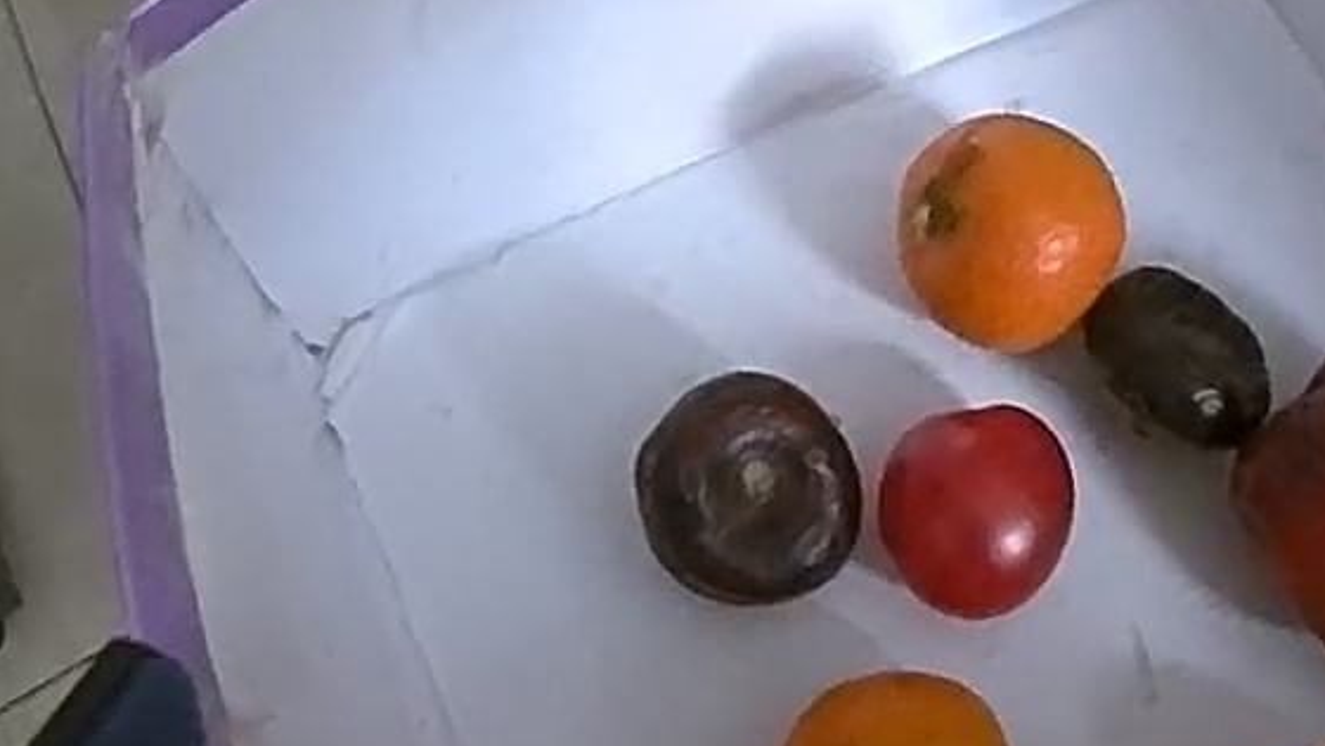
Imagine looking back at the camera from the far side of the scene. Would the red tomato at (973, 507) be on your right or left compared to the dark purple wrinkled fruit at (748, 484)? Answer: Left.
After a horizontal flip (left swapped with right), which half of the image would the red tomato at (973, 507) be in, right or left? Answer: Left.
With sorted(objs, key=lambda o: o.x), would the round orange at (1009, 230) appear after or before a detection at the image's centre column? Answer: After.
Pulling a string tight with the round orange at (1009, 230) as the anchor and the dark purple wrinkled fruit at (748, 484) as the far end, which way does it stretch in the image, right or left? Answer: Left.
